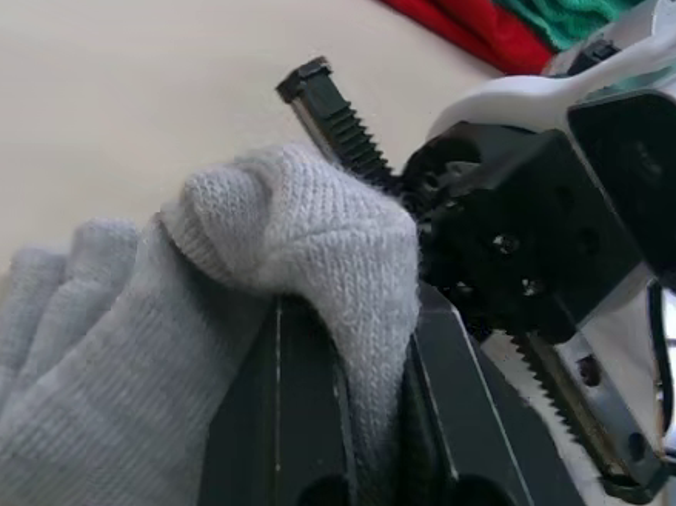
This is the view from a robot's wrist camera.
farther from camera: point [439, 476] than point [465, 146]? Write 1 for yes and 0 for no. 0
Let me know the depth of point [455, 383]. In this image, the depth of point [455, 383] is roughly 2.6 inches.
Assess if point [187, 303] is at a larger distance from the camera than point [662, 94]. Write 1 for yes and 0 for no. 0
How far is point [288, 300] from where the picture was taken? As far as I can tell, point [288, 300] is 3.0 inches from the camera.
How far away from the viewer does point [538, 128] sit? From where the picture was taken, point [538, 128] is about 5.7 inches away.
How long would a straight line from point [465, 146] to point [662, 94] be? Point [465, 146] and point [662, 94] sit about 1.6 inches from each other.
